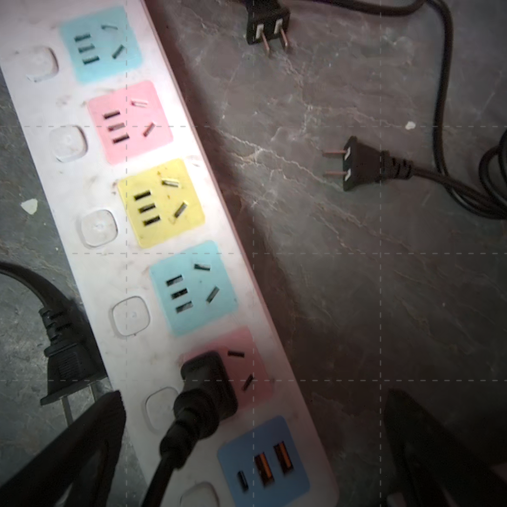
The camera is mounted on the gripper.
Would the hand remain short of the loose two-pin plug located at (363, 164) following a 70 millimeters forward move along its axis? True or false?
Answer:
True.
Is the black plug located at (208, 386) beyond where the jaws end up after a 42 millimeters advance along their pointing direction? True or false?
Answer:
False.
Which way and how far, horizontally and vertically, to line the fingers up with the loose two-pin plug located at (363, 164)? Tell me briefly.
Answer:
Slide 63 millimeters to the right and 54 millimeters up.
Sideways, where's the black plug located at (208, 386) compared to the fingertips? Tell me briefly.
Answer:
Should be 19 millimeters to the left.
